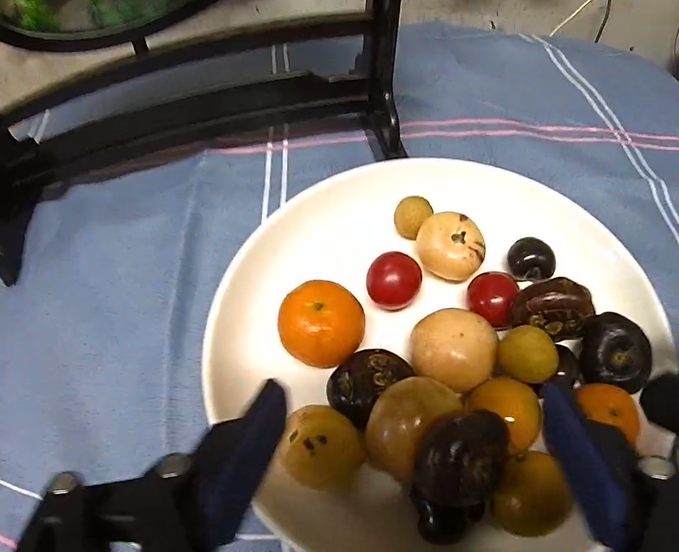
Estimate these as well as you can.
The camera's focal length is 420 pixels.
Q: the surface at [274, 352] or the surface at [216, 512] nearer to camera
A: surface at [216, 512]
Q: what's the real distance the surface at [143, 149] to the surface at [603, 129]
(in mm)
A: 400
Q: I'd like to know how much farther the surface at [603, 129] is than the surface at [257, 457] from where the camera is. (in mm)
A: 220
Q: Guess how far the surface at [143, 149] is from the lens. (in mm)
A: 299
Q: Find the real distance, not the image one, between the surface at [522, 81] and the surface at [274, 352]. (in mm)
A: 342
